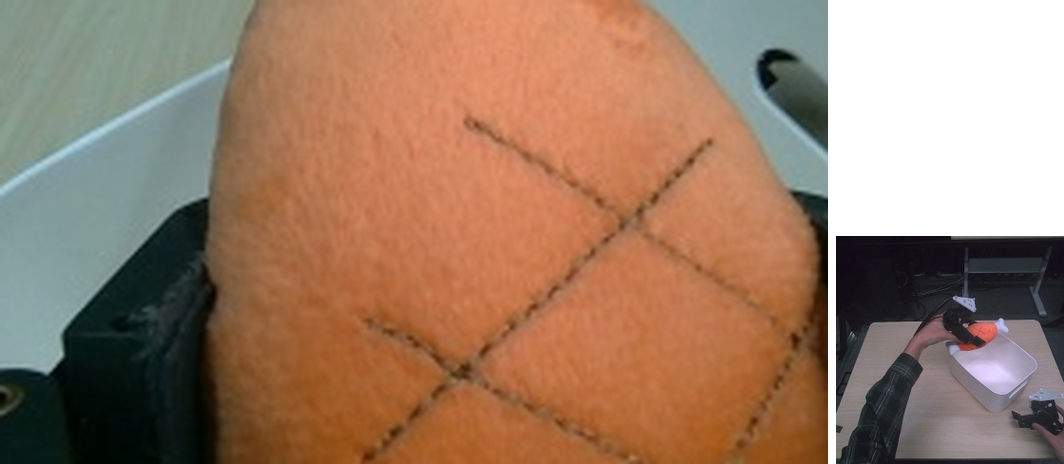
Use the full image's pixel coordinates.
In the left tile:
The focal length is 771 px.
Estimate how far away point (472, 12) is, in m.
0.07
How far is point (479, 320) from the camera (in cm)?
6.5
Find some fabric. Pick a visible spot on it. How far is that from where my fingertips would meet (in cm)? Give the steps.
Where the fingertips would meet: at (515, 242), depth ≈ 11.4 cm
Fabric: at (503, 299), depth ≈ 6.6 cm
Ahead = object depth − fingertip depth = 6.6 − 11.4 = -4.8 cm
Right of the fingertips ≈ -0.5 cm
Down from the fingertips ≈ 0.2 cm
Total distance = √(ahead² + right² + down²) = √((-4.8)² + (-0.5)² + 0.2²) = 4.8 cm
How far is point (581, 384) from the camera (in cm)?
6.5
